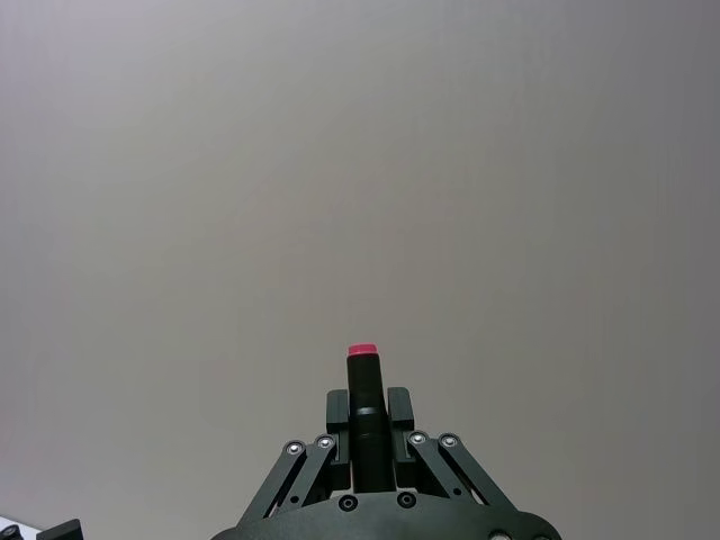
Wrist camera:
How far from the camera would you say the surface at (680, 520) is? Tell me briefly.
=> The surface at (680, 520) appears at a camera distance of 0.250 m.
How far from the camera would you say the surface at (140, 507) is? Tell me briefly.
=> The surface at (140, 507) appears at a camera distance of 0.443 m.
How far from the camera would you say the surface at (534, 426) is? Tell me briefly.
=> The surface at (534, 426) appears at a camera distance of 0.279 m.
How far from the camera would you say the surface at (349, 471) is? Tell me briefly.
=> The surface at (349, 471) appears at a camera distance of 0.133 m.
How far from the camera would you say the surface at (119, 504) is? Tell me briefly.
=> The surface at (119, 504) appears at a camera distance of 0.455 m.
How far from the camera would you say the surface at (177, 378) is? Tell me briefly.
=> The surface at (177, 378) appears at a camera distance of 0.408 m.
